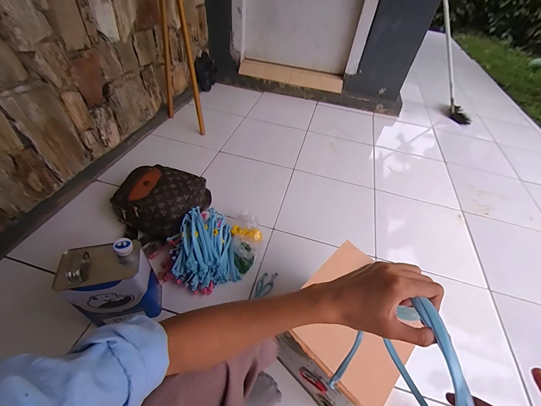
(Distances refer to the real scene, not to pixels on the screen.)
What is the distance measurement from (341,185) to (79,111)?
1.070 m

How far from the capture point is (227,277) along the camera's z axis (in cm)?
80.3

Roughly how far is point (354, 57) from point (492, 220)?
3.762 ft

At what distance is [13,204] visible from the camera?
781mm

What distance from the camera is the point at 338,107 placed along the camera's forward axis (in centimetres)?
172.6

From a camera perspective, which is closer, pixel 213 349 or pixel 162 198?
pixel 213 349

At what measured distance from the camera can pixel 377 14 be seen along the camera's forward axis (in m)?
1.372

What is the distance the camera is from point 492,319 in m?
0.726

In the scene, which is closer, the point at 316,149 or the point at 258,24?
the point at 316,149

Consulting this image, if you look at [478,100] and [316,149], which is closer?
[316,149]

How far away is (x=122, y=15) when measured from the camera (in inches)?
39.35

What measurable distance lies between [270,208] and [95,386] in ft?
2.802

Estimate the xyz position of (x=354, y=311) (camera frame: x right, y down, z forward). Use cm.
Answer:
(8.7, 11.4, 26.6)

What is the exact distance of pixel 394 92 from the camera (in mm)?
1619

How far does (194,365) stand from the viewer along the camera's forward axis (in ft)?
0.973

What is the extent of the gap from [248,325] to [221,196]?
2.649 ft

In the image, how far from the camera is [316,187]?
3.864 feet

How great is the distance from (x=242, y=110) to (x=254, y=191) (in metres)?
0.714

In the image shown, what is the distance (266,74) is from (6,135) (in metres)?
1.388

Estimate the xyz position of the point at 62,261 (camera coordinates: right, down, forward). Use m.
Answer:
(-0.460, 0.130, 0.564)

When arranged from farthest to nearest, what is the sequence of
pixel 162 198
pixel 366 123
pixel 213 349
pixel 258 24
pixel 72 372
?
1. pixel 366 123
2. pixel 258 24
3. pixel 162 198
4. pixel 213 349
5. pixel 72 372

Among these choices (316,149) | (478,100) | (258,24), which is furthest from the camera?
(478,100)

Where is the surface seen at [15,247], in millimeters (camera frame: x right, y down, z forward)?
(-772, 136, 771)
